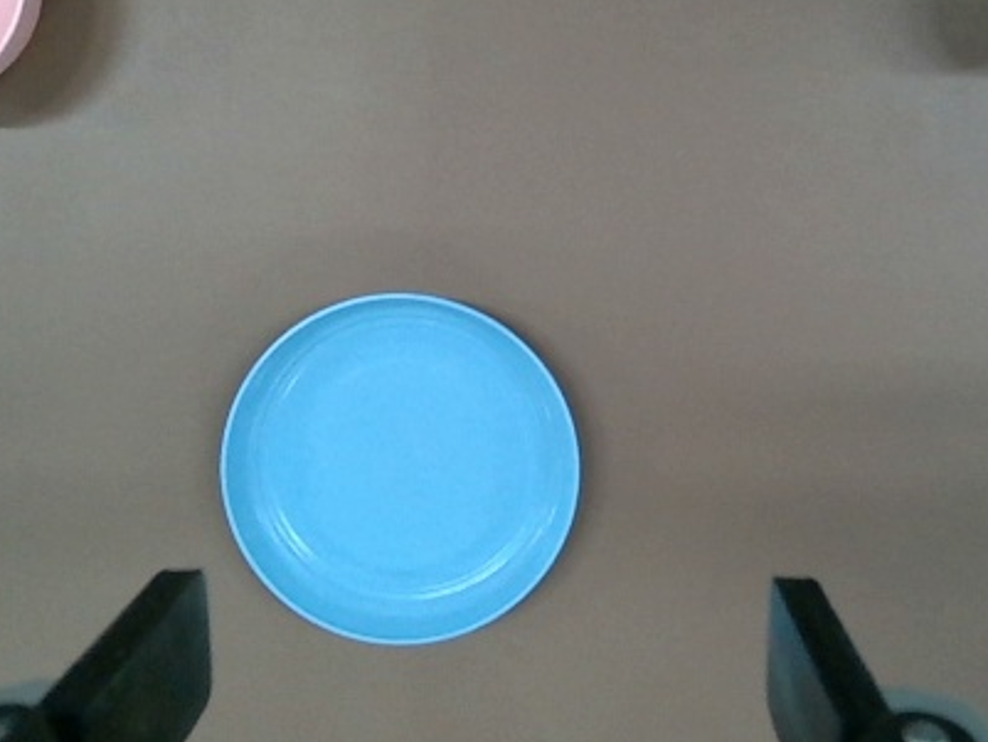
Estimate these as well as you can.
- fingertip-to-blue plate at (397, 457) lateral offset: Left: 0.079 m
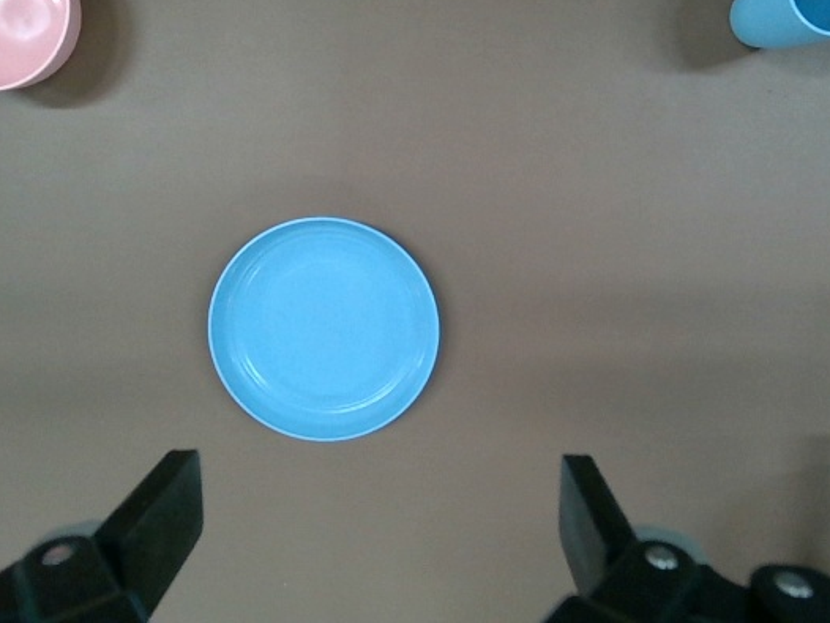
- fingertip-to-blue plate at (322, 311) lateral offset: Left: 0.078 m
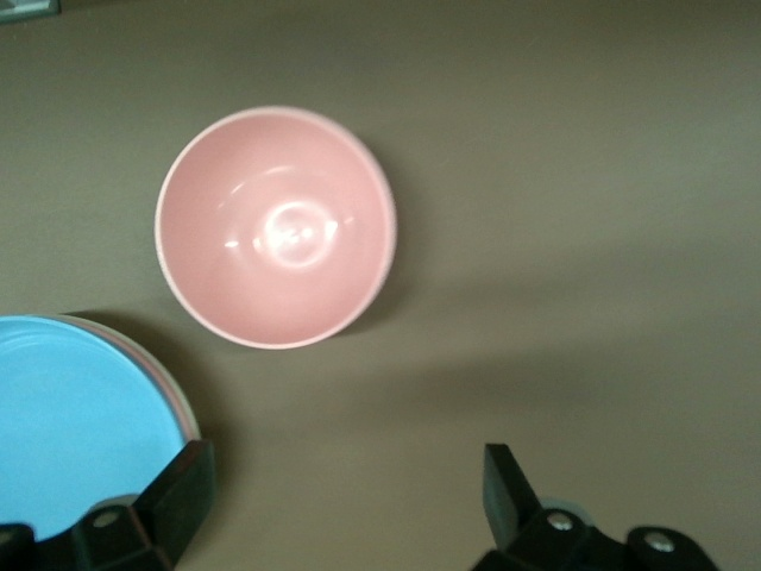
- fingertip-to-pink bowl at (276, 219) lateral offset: Left: 0.059 m
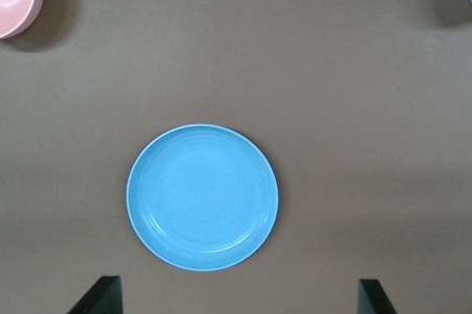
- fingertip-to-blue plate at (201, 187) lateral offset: Left: 0.078 m
